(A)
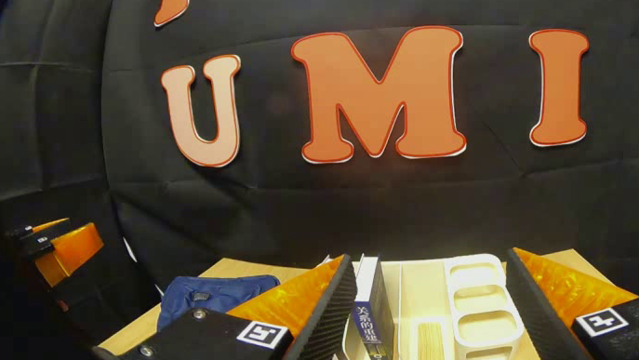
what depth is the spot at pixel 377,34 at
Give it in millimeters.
551 mm.
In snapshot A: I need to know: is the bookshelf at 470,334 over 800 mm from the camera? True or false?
False.
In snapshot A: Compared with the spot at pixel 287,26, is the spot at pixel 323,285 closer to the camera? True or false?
True.
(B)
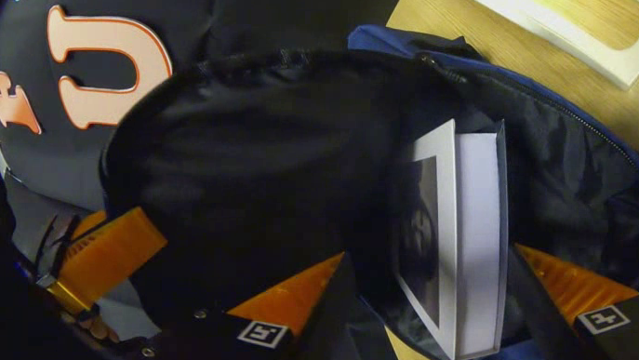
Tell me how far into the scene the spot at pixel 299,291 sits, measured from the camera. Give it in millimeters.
120 mm.
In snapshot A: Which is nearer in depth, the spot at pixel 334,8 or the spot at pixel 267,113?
The spot at pixel 334,8.
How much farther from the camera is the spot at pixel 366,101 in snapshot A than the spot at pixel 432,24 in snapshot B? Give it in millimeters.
278 mm.
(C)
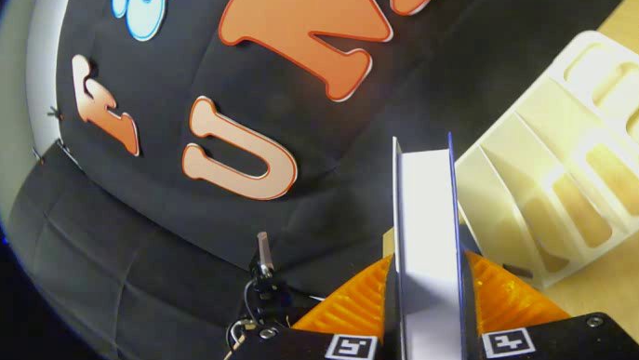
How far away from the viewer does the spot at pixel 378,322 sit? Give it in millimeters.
94 mm.
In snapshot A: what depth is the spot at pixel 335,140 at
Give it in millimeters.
656 mm.
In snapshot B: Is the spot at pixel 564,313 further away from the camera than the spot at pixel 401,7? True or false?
False.
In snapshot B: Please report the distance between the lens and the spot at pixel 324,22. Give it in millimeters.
439 mm.
